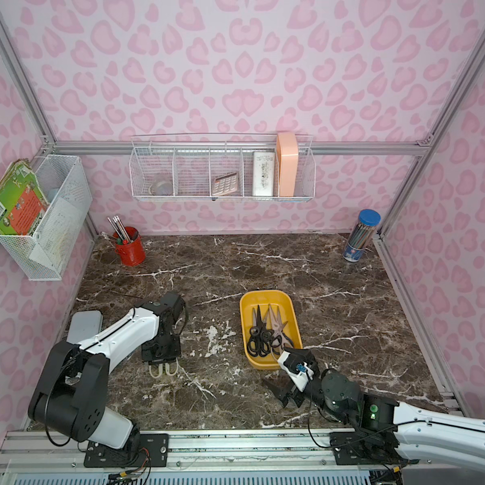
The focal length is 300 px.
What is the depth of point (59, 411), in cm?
44.0
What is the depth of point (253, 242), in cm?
120.3
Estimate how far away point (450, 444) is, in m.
0.524
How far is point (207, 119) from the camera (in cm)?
92.9
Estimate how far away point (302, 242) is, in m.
1.203
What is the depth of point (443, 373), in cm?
91.2
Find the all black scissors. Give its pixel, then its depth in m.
(260, 336), 0.916 m
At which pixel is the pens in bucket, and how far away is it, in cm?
(123, 237), 110.2 cm
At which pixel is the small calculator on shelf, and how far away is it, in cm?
(225, 184), 96.2 cm
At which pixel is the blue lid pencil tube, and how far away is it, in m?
(368, 219), 1.001 m
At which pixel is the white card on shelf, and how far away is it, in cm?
(263, 162), 93.2 cm
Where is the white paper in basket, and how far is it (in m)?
(58, 223), 0.871 m
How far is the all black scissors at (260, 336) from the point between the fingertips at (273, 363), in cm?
14.4
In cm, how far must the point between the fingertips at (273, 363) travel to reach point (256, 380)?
12.3
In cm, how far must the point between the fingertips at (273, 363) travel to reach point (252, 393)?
13.3
